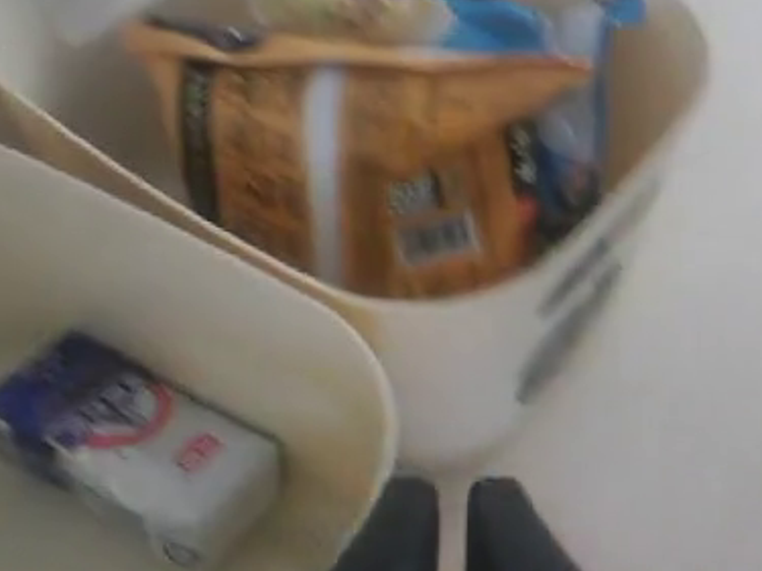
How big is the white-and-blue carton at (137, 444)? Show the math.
True span ~ 10.9 cm
Edge pixels: (20, 367), (253, 520)
Span in pixels = sqrt((253 - 20)**2 + (520 - 367)**2) = 279 px
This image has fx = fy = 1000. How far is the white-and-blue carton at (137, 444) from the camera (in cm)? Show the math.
Depth = focal length * true span / span in pixels = 1000 * 10.9 / 279 = 39.1 cm
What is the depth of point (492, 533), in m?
0.10
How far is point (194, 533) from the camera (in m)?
0.35
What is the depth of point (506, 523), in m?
0.10
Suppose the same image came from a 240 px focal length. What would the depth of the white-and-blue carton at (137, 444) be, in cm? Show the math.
Depth = focal length * true span / span in pixels = 240 * 10.9 / 279 = 9.4 cm
